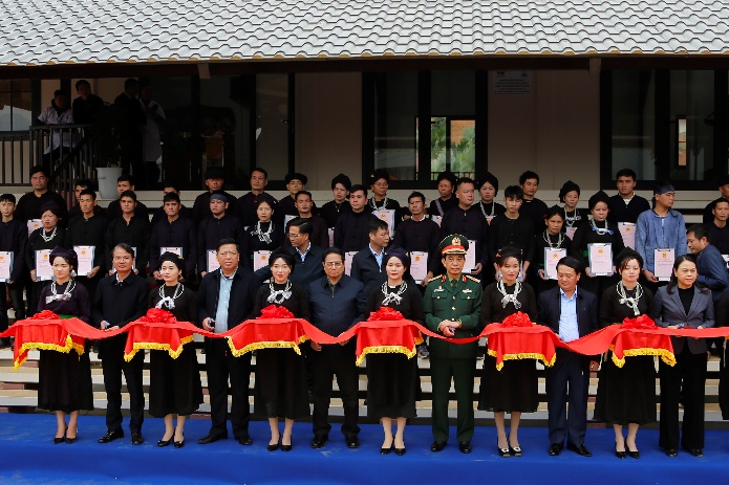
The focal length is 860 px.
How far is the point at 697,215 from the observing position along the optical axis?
12.3m

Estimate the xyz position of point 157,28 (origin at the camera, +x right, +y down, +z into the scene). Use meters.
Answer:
(-2.32, -2.41, 9.87)

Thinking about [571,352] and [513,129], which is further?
[513,129]

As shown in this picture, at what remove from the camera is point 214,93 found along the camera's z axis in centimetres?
1381

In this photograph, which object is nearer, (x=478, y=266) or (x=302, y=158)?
(x=478, y=266)

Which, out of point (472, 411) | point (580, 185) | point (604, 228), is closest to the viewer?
point (472, 411)

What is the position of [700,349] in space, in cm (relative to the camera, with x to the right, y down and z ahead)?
(261, 83, 661)

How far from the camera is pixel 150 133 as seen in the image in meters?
13.0

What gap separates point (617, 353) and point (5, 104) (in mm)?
11909

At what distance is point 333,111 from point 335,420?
6.60 metres

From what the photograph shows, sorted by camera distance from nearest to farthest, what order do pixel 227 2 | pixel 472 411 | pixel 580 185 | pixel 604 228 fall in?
pixel 472 411
pixel 604 228
pixel 227 2
pixel 580 185

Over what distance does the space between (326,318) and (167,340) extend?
4.30 feet

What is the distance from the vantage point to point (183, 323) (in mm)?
7282

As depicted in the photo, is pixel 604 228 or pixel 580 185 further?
pixel 580 185

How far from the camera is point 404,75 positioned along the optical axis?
1344 centimetres

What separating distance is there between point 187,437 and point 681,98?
30.0 feet

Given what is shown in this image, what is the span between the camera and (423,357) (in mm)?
9164

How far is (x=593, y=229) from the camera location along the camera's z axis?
28.4 feet

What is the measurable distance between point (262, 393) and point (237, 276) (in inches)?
42.6

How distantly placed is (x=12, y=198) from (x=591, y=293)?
6566 millimetres

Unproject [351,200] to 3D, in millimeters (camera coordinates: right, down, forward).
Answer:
(-128, -446, 9204)

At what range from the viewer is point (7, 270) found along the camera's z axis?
9843 millimetres

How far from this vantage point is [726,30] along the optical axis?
875 centimetres
